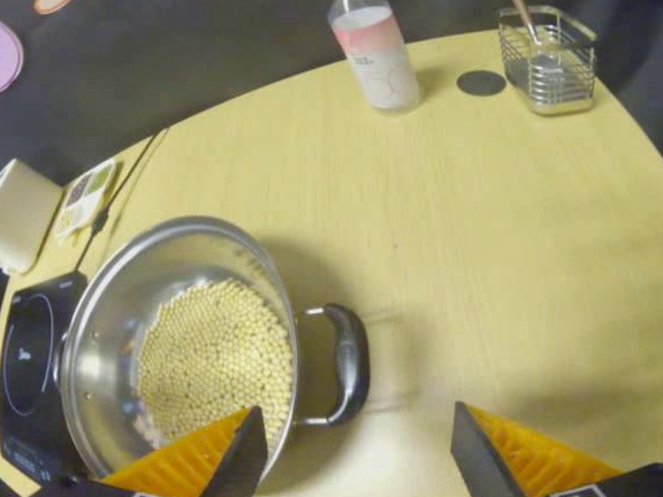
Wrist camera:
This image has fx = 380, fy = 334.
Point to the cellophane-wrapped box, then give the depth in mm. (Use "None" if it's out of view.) None
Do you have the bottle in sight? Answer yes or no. yes
